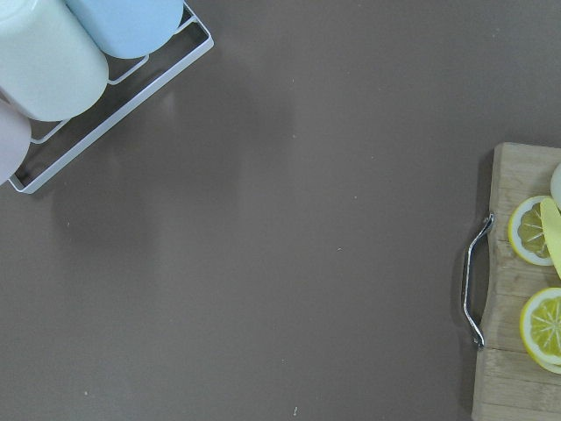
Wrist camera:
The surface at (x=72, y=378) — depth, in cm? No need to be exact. Approximately 36 centimetres.
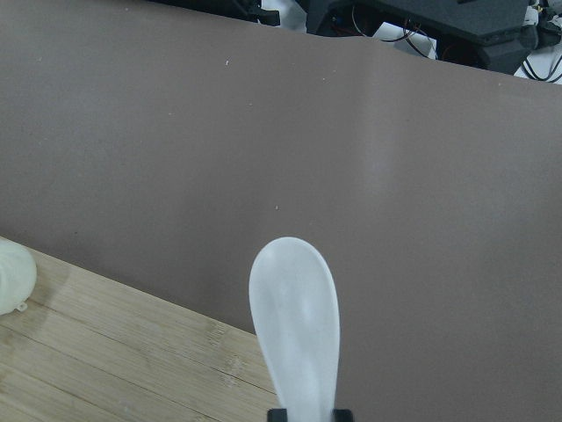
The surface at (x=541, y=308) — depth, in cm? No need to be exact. Approximately 34 centimetres.
